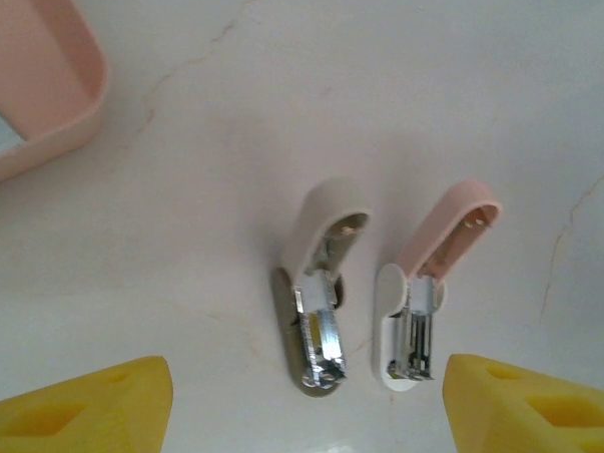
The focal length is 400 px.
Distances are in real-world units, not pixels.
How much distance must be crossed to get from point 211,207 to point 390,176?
10.4 centimetres

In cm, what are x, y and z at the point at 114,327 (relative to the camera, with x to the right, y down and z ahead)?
(-8.0, 4.3, 16.6)

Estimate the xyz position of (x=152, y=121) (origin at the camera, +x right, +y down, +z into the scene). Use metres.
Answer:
(-0.069, -0.049, 0.182)

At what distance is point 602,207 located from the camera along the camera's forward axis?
0.30 m

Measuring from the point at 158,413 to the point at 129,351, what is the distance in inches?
3.60

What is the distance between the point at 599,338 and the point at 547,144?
143 mm

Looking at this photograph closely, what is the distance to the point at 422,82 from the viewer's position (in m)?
0.24

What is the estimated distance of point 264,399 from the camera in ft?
0.61

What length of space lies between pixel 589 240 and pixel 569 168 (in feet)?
0.18

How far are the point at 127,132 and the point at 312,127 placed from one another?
0.09 m

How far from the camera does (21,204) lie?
0.16 metres

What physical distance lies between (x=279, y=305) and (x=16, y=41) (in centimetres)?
16.1

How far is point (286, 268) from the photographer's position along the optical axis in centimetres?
17.6

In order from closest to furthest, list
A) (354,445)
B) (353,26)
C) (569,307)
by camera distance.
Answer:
(354,445) < (353,26) < (569,307)

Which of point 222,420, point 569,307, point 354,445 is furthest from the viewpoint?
point 569,307

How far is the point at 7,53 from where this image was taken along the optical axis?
162mm

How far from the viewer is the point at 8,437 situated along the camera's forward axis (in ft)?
0.19

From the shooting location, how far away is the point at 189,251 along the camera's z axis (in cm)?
18.2

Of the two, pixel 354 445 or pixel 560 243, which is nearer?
pixel 354 445

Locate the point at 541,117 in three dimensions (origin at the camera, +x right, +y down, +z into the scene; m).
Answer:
(0.173, -0.078, 0.283)

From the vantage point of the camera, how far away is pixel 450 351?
229 mm

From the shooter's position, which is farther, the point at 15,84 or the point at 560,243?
the point at 560,243

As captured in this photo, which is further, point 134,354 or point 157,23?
point 157,23
